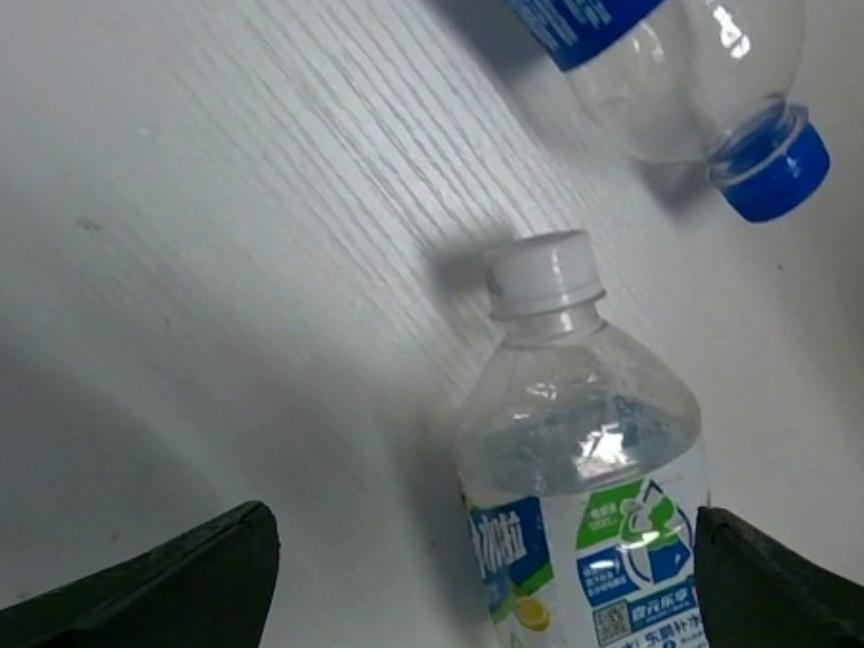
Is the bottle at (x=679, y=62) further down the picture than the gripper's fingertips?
No.
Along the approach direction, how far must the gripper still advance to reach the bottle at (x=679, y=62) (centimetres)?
11.1 centimetres.
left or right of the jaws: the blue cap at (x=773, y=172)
Right.
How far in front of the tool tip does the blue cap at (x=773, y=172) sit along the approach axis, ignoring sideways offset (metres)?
0.108 metres.
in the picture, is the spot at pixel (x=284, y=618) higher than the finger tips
No.
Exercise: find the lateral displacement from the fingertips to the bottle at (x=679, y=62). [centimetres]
4.8 centimetres right.
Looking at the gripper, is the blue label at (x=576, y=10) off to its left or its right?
Right.
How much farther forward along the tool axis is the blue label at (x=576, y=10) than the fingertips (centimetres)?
10.5 centimetres.
